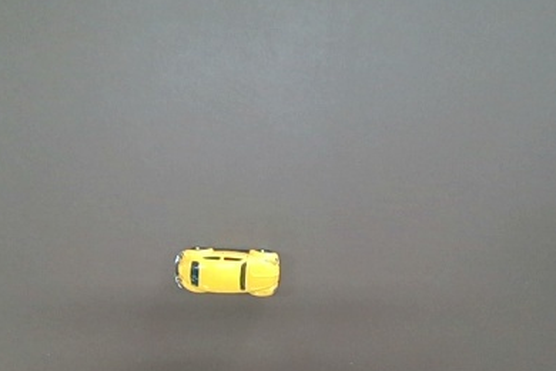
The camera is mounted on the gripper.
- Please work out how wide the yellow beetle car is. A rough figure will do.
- Approx. 4 centimeters.
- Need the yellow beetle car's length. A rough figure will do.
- Approx. 11 centimeters.
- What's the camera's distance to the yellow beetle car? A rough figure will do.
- Approx. 56 centimeters.
